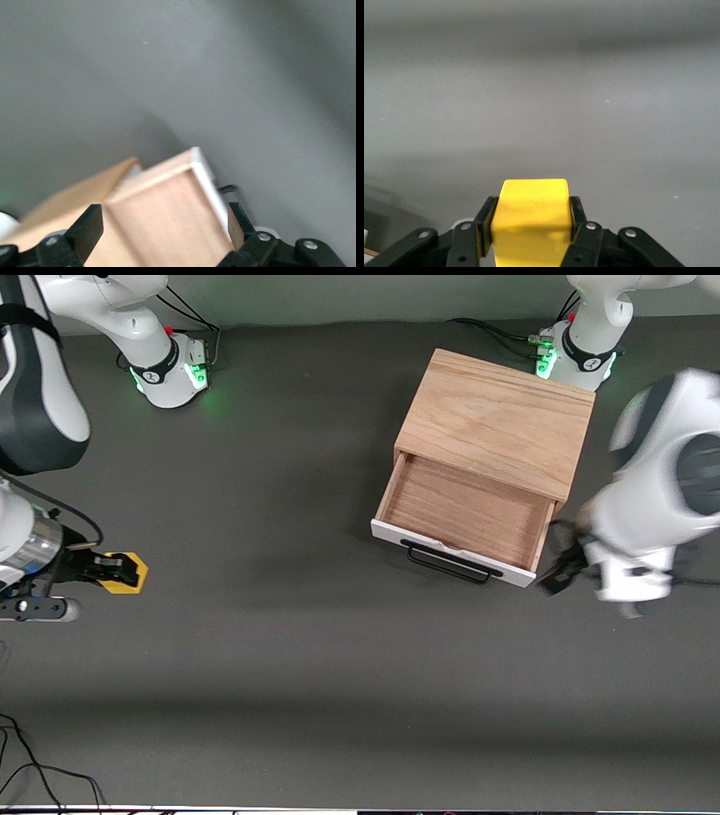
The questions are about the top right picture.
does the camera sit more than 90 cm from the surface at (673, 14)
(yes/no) No
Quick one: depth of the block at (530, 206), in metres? 0.149 m
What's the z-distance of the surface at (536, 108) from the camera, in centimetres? 45.8 cm
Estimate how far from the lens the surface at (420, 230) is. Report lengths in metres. 0.109 m
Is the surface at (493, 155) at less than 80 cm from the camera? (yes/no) Yes
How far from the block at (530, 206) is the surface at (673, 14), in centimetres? 46.3 cm
